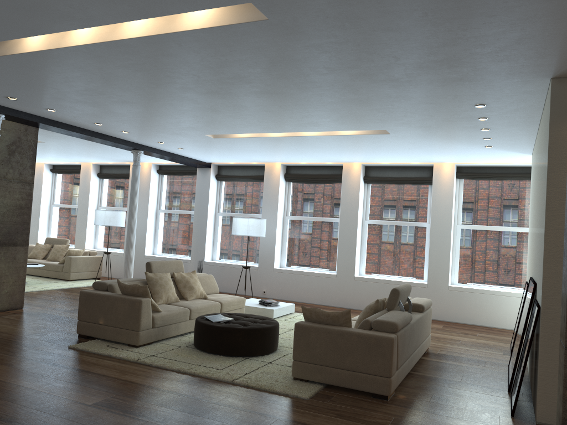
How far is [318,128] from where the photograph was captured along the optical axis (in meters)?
6.98

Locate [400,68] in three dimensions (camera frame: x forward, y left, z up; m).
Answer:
(4.32, -1.03, 1.27)

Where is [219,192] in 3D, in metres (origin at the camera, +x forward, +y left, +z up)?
(11.99, 1.56, 0.48)

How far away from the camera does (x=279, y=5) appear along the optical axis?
3.27 meters

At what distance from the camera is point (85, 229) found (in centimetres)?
1326

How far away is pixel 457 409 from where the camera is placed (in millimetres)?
4414

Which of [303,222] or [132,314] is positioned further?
[303,222]

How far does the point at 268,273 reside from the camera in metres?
10.9

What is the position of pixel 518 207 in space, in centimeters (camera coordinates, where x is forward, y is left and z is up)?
(922, -441, 9)

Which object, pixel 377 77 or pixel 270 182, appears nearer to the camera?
pixel 377 77

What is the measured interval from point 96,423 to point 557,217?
4.08m

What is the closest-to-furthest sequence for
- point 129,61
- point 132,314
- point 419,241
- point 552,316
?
point 552,316 → point 129,61 → point 132,314 → point 419,241

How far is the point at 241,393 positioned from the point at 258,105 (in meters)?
3.29

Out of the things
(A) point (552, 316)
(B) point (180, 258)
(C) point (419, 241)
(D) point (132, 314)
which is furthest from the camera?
(B) point (180, 258)

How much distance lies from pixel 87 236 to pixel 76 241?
368 mm

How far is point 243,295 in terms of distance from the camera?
11.0m

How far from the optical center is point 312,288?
1044 cm

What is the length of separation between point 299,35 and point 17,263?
619 cm

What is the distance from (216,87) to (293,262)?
631cm

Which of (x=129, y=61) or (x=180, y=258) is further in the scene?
(x=180, y=258)

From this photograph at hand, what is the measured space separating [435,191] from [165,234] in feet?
22.1

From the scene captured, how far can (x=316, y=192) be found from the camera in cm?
1093

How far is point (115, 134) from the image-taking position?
8597 millimetres
